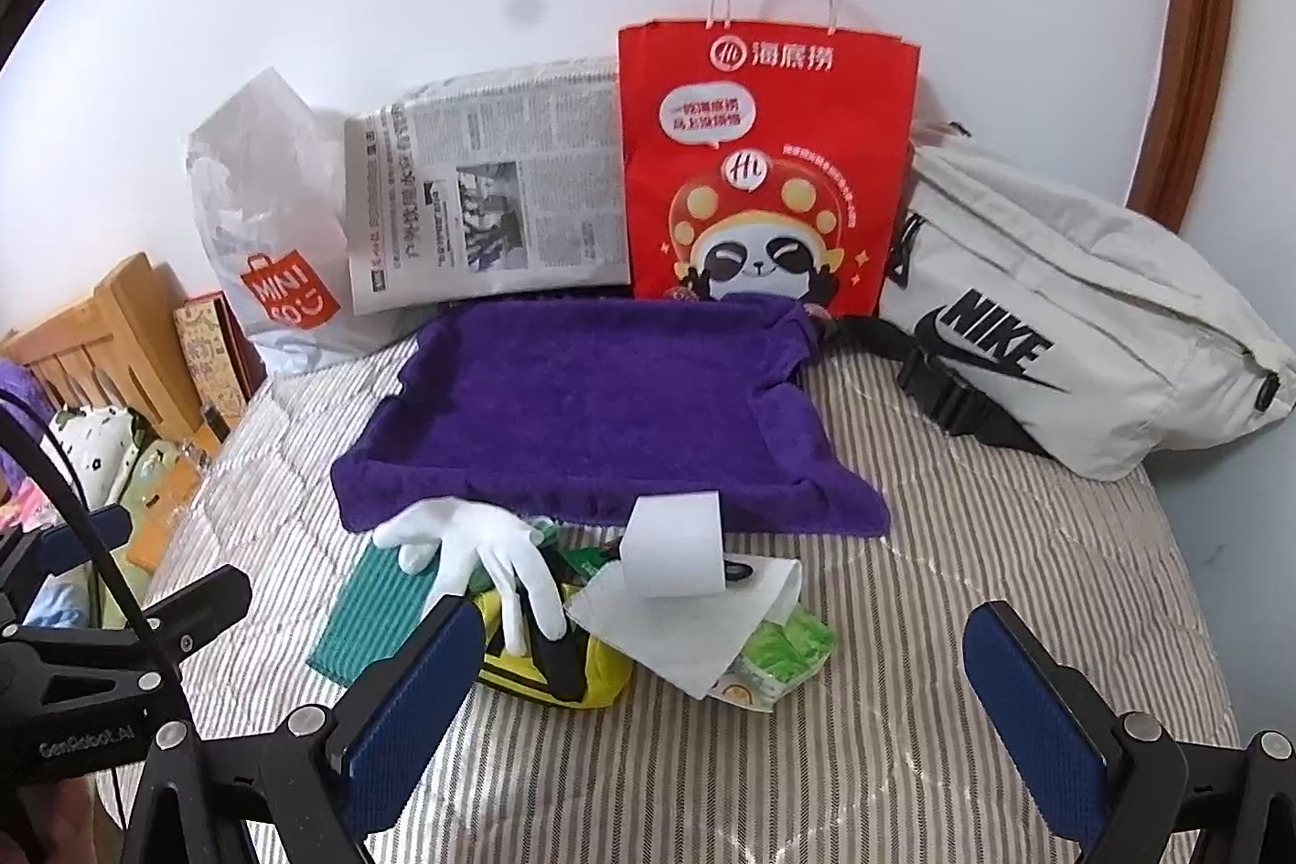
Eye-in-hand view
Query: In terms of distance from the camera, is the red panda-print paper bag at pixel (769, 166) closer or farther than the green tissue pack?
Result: farther
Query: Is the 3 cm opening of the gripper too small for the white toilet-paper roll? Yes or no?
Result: yes
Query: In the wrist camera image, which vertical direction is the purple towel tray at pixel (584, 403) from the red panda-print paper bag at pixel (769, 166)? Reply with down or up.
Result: down
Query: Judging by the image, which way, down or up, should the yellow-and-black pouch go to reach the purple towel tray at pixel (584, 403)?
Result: up
